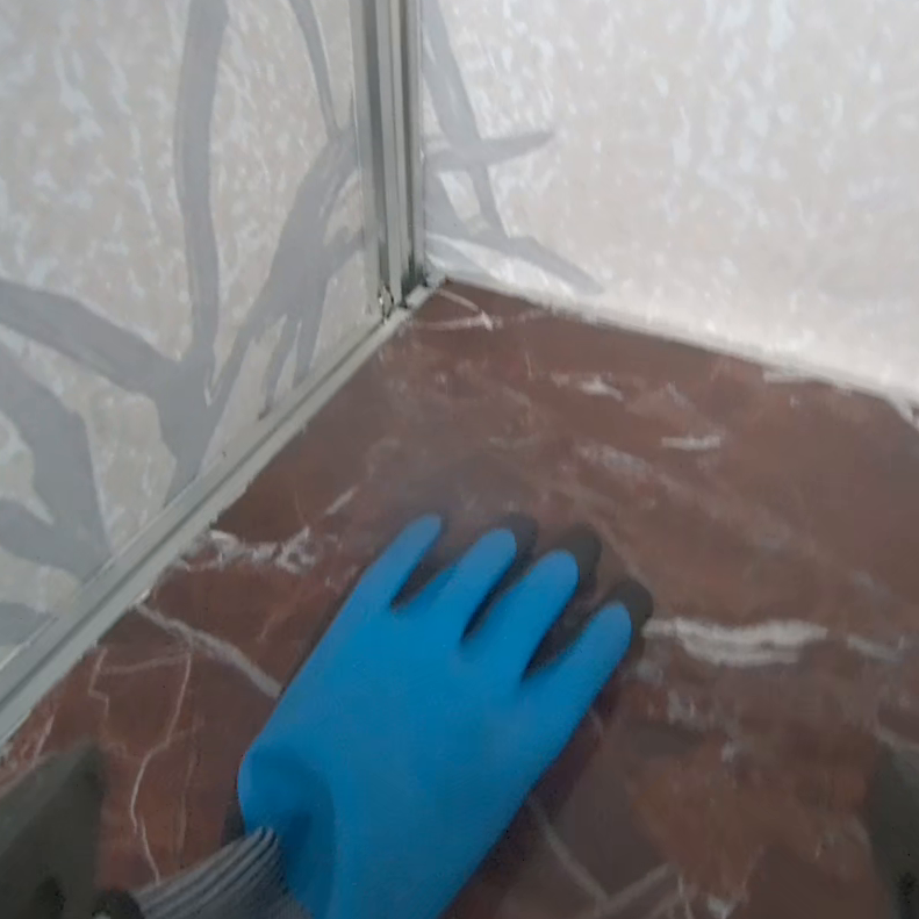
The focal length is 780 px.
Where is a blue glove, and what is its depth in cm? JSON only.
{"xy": [416, 732], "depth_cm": 23.7}
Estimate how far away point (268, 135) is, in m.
0.431
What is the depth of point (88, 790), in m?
0.094
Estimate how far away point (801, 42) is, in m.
0.403
